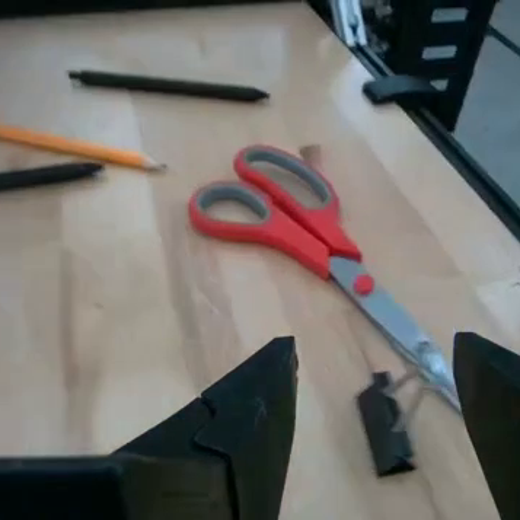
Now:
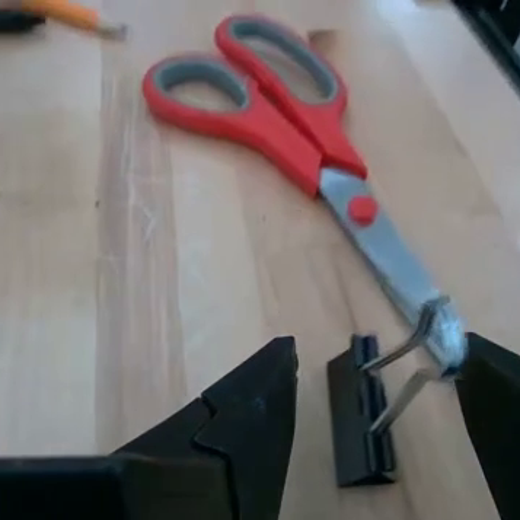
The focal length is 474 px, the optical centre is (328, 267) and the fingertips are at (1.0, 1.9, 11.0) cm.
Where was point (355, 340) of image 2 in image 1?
[375, 377]
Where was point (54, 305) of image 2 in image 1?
[160, 378]
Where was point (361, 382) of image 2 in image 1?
[383, 402]
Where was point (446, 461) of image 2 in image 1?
[447, 449]
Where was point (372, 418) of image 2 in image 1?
[392, 423]
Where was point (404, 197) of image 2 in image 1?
[392, 271]
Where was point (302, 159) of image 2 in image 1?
[314, 252]
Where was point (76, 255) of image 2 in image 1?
[166, 341]
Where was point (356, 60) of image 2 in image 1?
[338, 166]
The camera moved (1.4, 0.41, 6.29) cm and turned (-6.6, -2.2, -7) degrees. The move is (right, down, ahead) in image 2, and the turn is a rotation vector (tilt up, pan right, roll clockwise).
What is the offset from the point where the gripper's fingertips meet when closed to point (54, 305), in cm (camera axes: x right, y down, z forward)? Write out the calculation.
Match in image 1: (160, 378)
Lens distortion: small
Corrected for the turn = (160, 378) rotated by (6.6, 2.2, 7) degrees = (174, 301)
Disparity in x = 174 − 54 = 120 px
Pixels from centre = 174 − 328 = -154 px
Depth = (focal length × move right − pixels from centre × move ahead) ÷ disparity = (474 × 1.4 − (-154) × 6.29) ÷ 120 = (663.6 − (-968.66)) ÷ 120 = 1632.26 ÷ 120 = 13.6 cm
Right of the camera = (x − centre x) × depth ÷ focal length = (54 − 328) × 13.6 ÷ 474 = -7.9 cm
Down from the camera = (y − centre y) × depth ÷ focal length = (305 − 267) × 13.6 ÷ 474 = 1.1 cm
From the fingertips = (right, down, depth) − fingertips = (-7.9, 1.1, 13.6) − (1.0, 1.9, 11.0) = (-8.9, -0.8, 2.6) cm
If I closed now, would that point be between the fingertips? no
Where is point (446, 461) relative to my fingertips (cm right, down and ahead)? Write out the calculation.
Match in image 1: (447, 449)
Lens distortion: small
Corrected for the turn = (447, 449) rotated by (6.6, 2.2, 7) degrees = (442, 404)
Disparity in y = 404 − 461 = -57 px
Pixels from centre = 404 − 267 = 137 px
Depth = (focal length × move down − pixels from centre × move ahead) ÷ disparity = (474 × 0.41 − 137 × 6.29) ÷ (-57) = (194.34 − 861.73) ÷ (-57) = -667.39 ÷ (-57) = 11.7 cm
Right of the camera = (x − centre x) × depth ÷ focal length = (446 − 328) × 11.7 ÷ 474 = 2.9 cm
Down from the camera = (y − centre y) × depth ÷ focal length = (461 − 267) × 11.7 ÷ 474 = 4.8 cm
From the fingertips = (right, down, depth) − fingertips = (2.9, 4.8, 11.7) − (1.0, 1.9, 11.0) = (1.9, 2.9, 0.7) cm
If I closed now, would that point be between the fingertips? no
